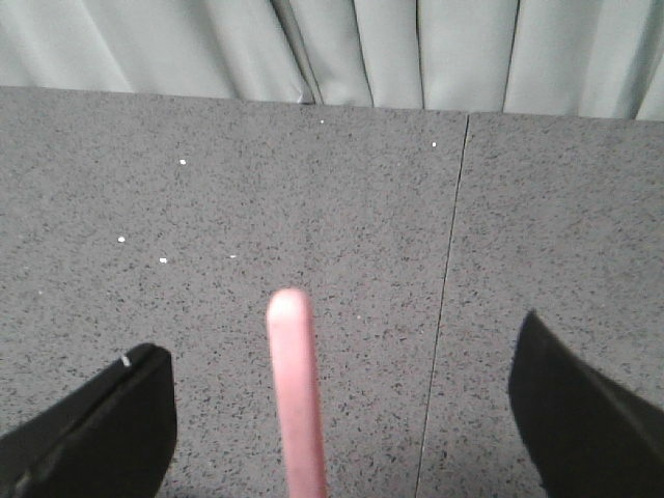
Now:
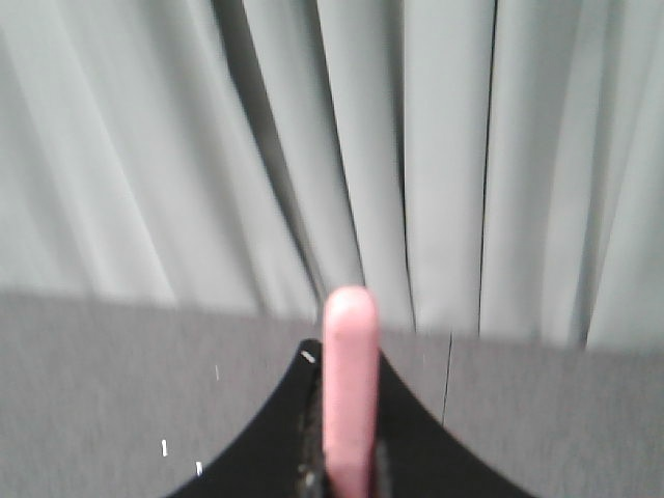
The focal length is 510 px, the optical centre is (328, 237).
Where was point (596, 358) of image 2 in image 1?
[649, 128]
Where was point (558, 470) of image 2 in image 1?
[597, 250]
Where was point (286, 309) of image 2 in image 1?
[265, 90]
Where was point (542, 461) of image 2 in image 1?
[576, 241]
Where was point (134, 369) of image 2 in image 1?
[84, 161]
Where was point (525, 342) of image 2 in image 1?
[561, 115]
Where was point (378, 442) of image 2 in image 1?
on the gripper
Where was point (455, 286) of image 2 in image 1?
[480, 42]
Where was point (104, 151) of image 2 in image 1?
out of view
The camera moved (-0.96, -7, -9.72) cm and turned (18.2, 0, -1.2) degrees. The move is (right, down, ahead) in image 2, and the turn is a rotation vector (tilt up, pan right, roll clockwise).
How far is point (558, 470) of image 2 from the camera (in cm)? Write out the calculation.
Same point in image 1: (597, 250)
Lens distortion: small
Without the rotation = (597, 250) rotated by (-18.2, 0, 1.2) degrees = (612, 425)
Shift in x = 612 - 558 = 54 px
Pixels from centre = 612 - 328 = 284 px
Depth = (focal length * move right - pixels from centre * move ahead) / shift = (510 * (-0.96) - 284 * (-9.72)) / 54 = (-489.6 - (-2760.48)) / 54 = 2270.88 / 54 = 42.1 cm
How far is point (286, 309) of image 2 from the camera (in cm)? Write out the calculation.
Same point in image 1: (265, 90)
Lens distortion: small
Without the rotation = (265, 90) rotated by (-18.2, 0, 1.2) degrees = (269, 255)
Shift in y = 255 - 309 = -54 px
Pixels from centre = 255 - 237 = 18 px
Depth = (focal length * move down - pixels from centre * move ahead) / shift = (510 * (-7) - 18 * (-9.72)) / (-54) = (-3570 - (-174.96)) / (-54) = -3395.04 / (-54) = 62.9 cm
